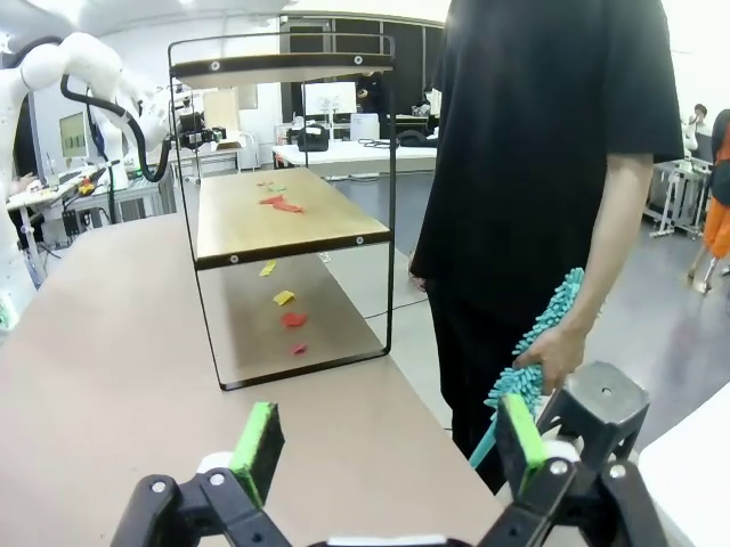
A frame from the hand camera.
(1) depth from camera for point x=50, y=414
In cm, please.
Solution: 40.6 cm
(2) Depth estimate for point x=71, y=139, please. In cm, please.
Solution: 288.7 cm
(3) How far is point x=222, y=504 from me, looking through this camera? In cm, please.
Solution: 8.4 cm
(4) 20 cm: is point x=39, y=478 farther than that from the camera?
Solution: Yes
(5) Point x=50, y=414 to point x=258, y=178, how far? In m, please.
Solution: 0.491 m
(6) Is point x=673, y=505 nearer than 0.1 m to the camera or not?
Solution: No
